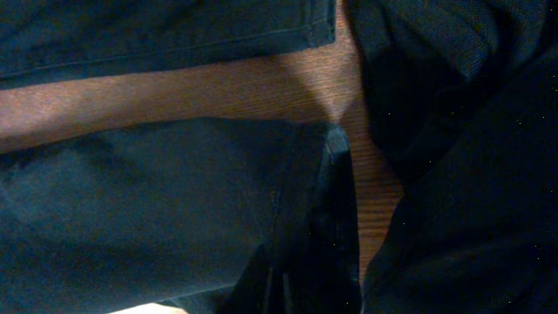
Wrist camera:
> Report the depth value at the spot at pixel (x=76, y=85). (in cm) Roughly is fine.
20 centimeters
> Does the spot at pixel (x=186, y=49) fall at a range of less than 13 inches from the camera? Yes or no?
Yes
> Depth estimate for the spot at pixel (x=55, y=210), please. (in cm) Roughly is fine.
21 centimeters
